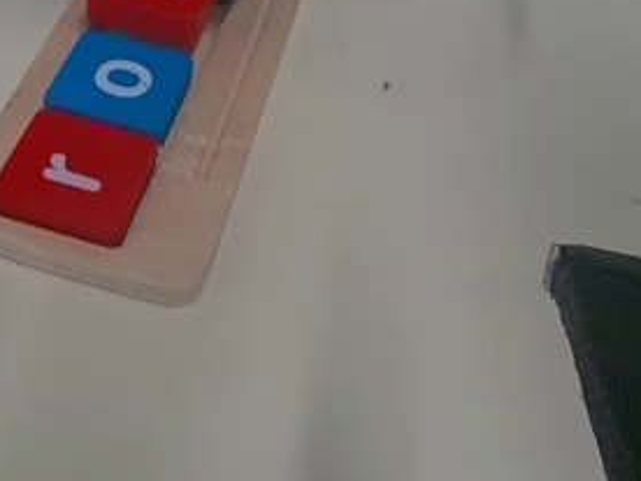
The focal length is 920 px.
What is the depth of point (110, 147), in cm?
22.7
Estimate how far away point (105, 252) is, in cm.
21.5
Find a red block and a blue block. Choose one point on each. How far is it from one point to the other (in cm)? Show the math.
Red block: pixel (75, 177), depth ~ 22.0 cm
Blue block: pixel (114, 80), depth ~ 24.3 cm
Offset across the image ~ 2.7 cm
Depth offset = 24.3 - 22.0 = 2.3 cm
Straight-line distance = sqrt(offset across the image**2 + depth offset**2) = sqrt(2.7**2 + 2.3**2) = 3.5 cm
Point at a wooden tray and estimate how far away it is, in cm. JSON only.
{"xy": [161, 261], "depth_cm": 21.6}
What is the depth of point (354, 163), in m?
0.248
